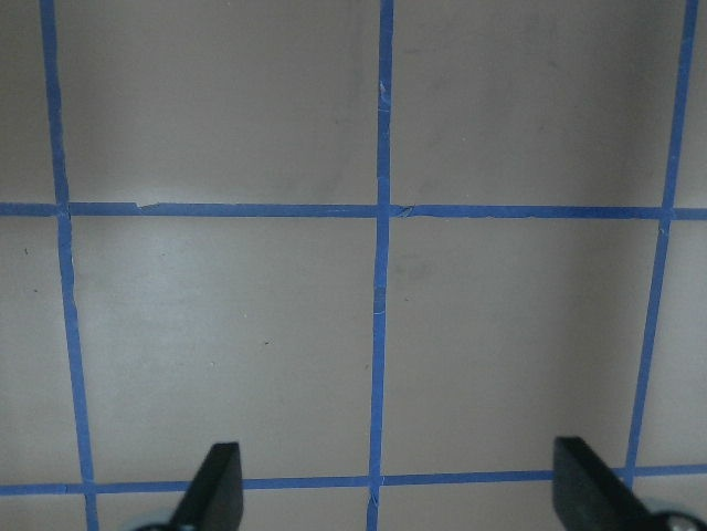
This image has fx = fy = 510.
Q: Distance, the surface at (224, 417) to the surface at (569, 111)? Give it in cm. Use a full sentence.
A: The straight-line distance between the surface at (224, 417) and the surface at (569, 111) is 37.8 cm.
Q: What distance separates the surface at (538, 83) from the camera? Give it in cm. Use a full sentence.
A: From the viewpoint of this photo, the surface at (538, 83) is 40.1 cm away.
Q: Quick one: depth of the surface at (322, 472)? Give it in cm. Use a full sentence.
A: The surface at (322, 472) sits 45.5 cm from the camera.
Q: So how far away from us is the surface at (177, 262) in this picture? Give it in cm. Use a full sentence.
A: In camera coordinates, the surface at (177, 262) has a depth of 40.7 cm.
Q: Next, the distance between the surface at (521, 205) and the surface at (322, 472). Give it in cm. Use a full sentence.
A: As the crow flies, the surface at (521, 205) to the surface at (322, 472) is 28.8 cm.
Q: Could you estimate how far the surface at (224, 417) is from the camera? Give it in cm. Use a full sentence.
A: The range from the camera to the surface at (224, 417) is 43.8 cm.
